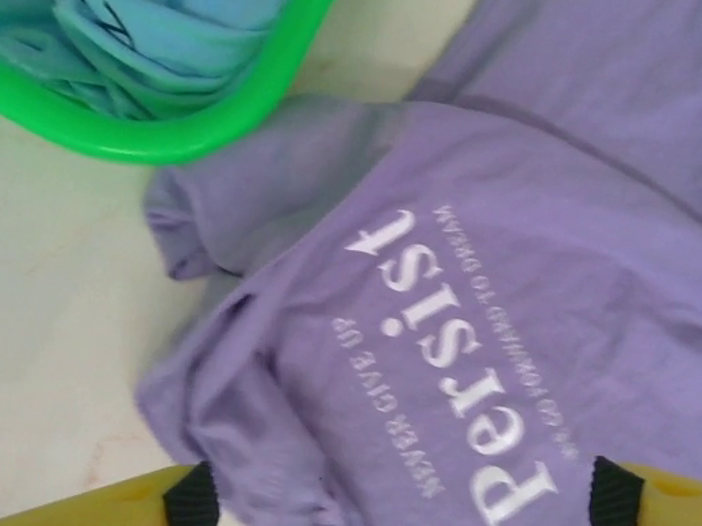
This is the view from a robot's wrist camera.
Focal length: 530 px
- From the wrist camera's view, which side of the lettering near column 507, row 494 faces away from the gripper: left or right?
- Right.
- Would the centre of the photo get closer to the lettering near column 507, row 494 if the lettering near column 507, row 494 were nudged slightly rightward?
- No.
